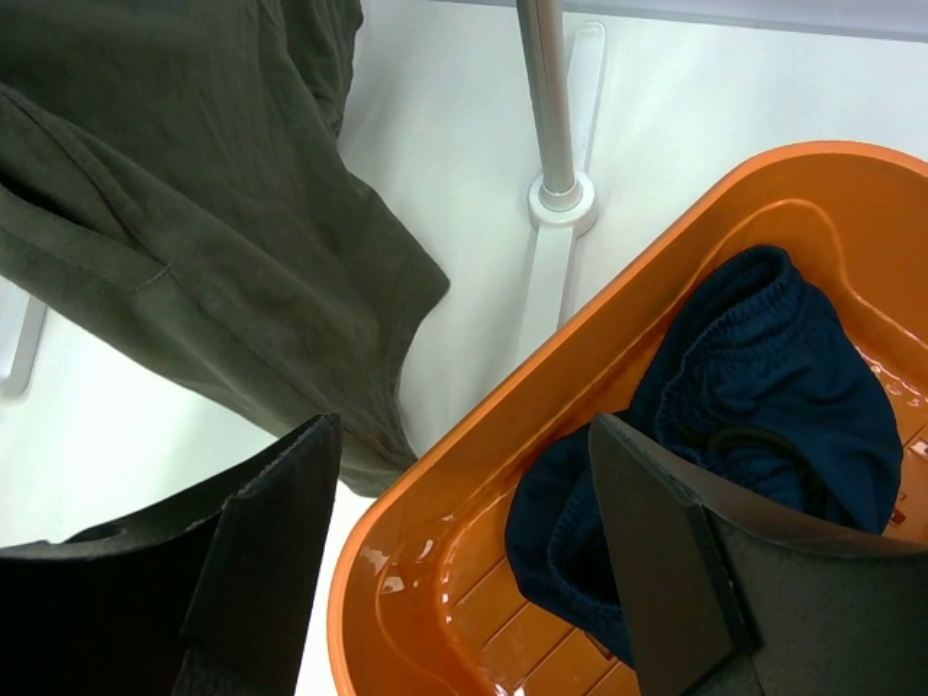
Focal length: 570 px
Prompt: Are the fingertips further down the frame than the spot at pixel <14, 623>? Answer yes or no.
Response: no

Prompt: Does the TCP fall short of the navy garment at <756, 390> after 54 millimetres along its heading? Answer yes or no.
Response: yes

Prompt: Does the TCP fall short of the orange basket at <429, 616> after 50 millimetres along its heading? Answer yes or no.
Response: no

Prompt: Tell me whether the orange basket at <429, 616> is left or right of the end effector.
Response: left

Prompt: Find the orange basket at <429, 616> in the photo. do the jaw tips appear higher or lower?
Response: higher

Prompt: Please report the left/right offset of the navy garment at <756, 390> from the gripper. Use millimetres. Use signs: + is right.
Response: 173

